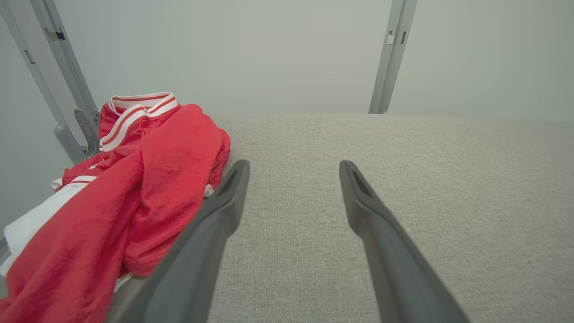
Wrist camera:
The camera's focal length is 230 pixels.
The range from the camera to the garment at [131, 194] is 0.17 m.
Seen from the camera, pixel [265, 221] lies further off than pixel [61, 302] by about 0.09 m.
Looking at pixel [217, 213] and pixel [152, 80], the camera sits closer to pixel [217, 213].
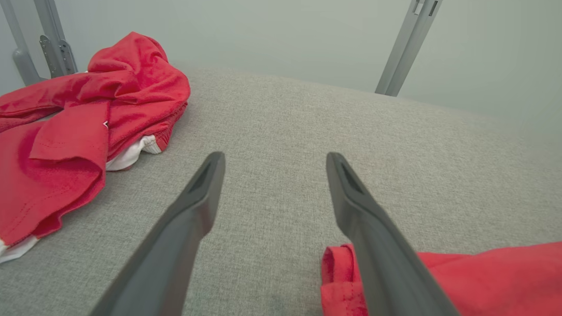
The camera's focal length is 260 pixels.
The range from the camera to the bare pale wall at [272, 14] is 0.61 m.
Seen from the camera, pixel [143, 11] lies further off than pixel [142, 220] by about 0.42 m.
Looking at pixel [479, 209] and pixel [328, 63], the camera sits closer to pixel [479, 209].
